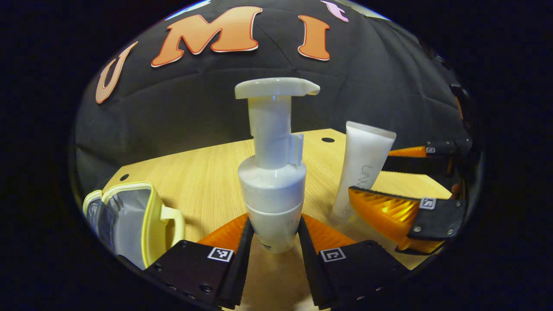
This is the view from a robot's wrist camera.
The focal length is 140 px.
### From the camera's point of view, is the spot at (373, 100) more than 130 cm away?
no

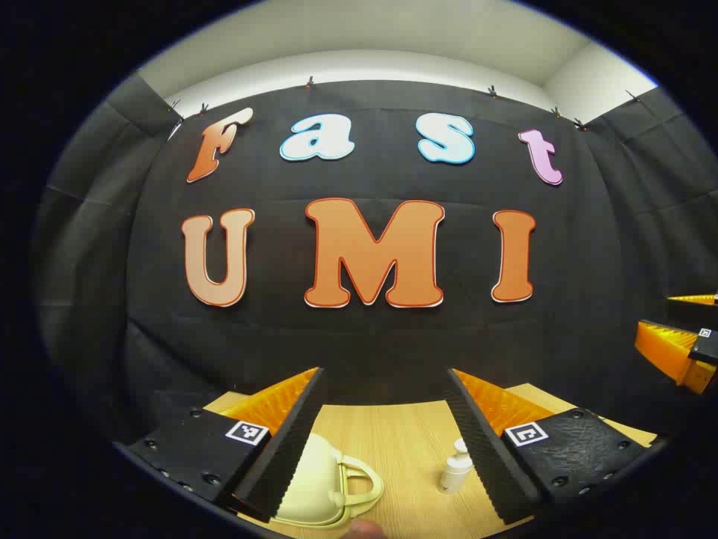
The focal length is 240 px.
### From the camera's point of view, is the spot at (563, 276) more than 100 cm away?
no

